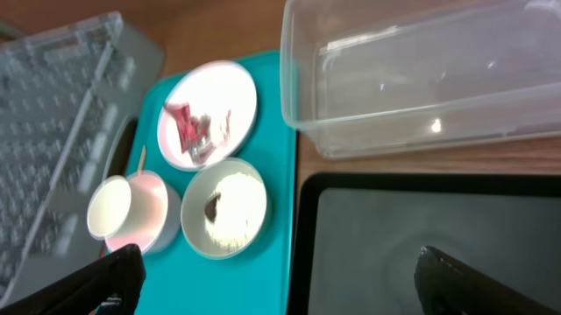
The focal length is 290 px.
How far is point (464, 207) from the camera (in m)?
0.284
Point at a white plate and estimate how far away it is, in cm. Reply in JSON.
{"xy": [215, 87], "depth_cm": 47.8}
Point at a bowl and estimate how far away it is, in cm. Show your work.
Pixel: (199, 192)
Endpoints: (183, 230), (265, 189)
Size in the image = sqrt((265 - 183)^2 + (230 - 189)^2) = 92 px
True size ≈ 11.7 cm
Distance = focal length * true size / size in the image = 290 * 11.7 / 92 = 36.9 cm
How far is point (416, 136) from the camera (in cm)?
31.1
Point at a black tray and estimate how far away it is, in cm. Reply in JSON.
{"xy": [486, 217], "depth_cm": 27.4}
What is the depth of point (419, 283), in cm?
9.2
